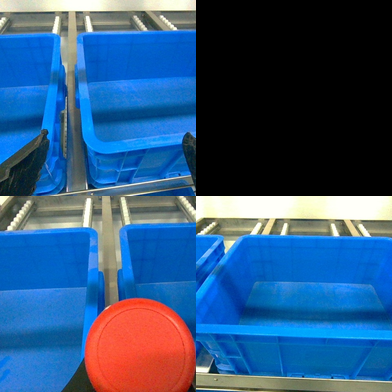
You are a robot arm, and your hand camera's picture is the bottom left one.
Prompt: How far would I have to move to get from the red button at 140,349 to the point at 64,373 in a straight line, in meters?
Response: ~0.313 m

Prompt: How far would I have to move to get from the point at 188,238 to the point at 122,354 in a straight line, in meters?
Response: ~0.370 m

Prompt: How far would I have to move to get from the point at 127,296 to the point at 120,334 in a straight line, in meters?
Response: ~0.180 m

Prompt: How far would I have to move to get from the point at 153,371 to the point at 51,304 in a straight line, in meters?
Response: ~0.402 m

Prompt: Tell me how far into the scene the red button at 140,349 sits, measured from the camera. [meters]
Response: ~0.061 m

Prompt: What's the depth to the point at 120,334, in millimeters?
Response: ~63 mm

